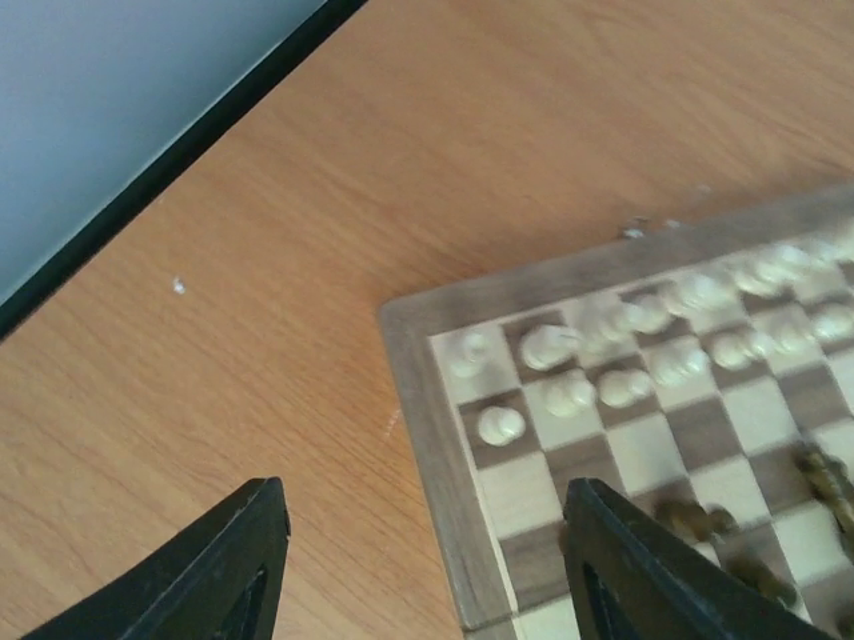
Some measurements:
> my fingertips and the cream square at pixel (521, 494), less than 7 centimeters apart? (yes/no)
no
> how far do the fingers have to go forward to get to the board at pixel (710, 440)
(Unit: cm)
12.3 centimeters
> what sideways move puts the gripper in line with the board at pixel (710, 440)? (Unit: cm)
right 13.2 centimeters
